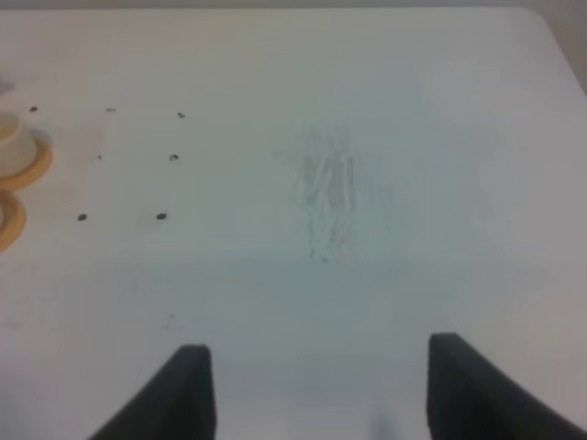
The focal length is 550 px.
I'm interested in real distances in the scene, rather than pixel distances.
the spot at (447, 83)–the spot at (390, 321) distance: 29.5 cm
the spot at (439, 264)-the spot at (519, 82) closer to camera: the spot at (439, 264)
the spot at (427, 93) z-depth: 56.4 cm
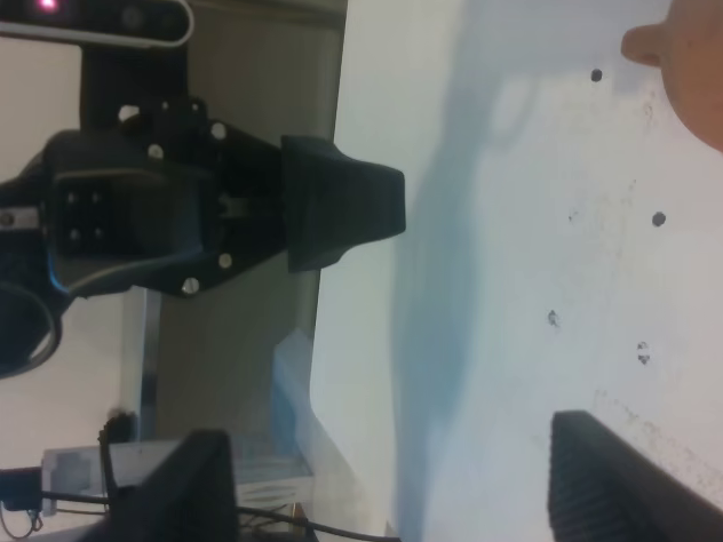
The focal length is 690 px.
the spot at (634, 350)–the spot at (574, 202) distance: 9.1 cm
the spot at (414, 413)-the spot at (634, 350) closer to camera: the spot at (634, 350)
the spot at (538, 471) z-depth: 42.7 cm
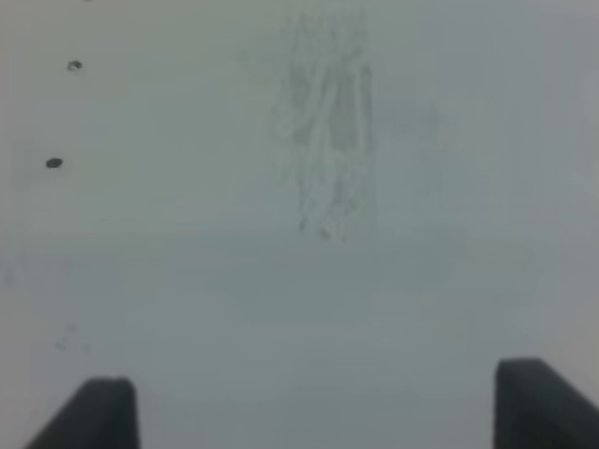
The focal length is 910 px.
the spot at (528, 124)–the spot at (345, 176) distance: 10.1 cm
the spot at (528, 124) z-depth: 47.4 cm
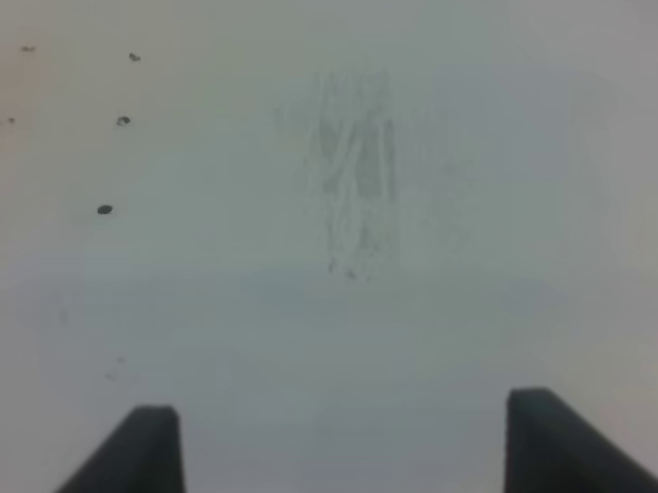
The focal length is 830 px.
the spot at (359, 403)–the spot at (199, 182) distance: 16.6 cm
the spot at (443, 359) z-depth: 39.9 cm
